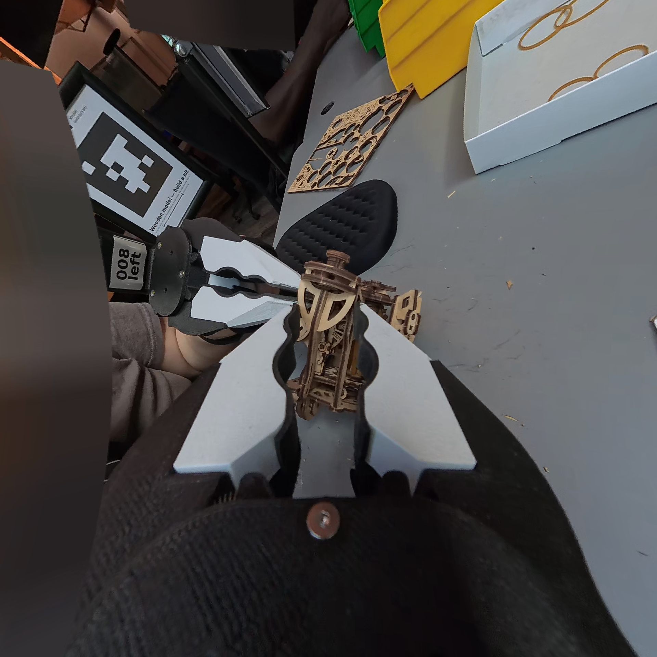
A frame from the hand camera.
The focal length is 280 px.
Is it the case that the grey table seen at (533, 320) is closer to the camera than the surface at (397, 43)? Yes.
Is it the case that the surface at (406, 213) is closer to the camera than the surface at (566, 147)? No.
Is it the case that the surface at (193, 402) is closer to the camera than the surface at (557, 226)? Yes.
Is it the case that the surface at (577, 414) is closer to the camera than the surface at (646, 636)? No.
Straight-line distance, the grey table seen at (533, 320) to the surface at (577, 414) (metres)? 0.056
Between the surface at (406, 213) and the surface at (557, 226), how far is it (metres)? 0.131
